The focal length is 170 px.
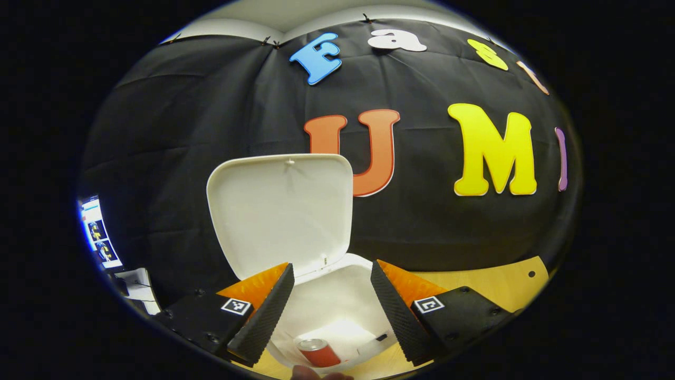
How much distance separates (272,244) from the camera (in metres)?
0.182

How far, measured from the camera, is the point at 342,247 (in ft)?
0.836

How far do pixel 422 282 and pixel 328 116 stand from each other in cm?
52.4

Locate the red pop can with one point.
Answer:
(316,352)

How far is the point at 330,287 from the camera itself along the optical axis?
0.251 m

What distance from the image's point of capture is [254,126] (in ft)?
1.807

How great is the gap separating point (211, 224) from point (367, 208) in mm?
566

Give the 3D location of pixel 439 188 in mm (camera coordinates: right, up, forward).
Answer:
(269, 16, 386)

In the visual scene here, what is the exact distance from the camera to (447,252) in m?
0.410

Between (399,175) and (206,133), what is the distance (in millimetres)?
684

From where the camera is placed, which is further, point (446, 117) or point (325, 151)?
point (325, 151)

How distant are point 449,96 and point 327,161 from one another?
442 millimetres

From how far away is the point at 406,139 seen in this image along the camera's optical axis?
0.405 meters

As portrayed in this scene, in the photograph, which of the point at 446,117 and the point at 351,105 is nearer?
the point at 446,117

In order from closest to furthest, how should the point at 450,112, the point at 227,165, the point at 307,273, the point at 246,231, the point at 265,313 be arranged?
the point at 265,313 → the point at 227,165 → the point at 246,231 → the point at 307,273 → the point at 450,112

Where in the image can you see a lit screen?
[97,235]

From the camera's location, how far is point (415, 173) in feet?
1.346

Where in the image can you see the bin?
(338,301)

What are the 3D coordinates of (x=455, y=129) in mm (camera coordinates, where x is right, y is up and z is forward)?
(313, 194, 336)

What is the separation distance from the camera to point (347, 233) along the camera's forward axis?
25.4 cm
